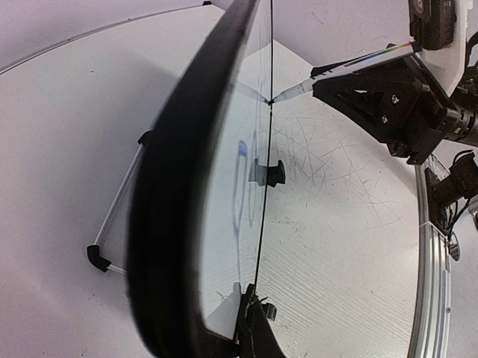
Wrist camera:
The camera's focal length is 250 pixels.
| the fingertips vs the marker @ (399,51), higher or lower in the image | Lower. |
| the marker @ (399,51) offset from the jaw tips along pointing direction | 10.8 cm. |
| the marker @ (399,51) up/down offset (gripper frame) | 10.7 cm up. |
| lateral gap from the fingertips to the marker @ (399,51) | 12.2 cm right. |
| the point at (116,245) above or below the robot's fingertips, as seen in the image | Above. |
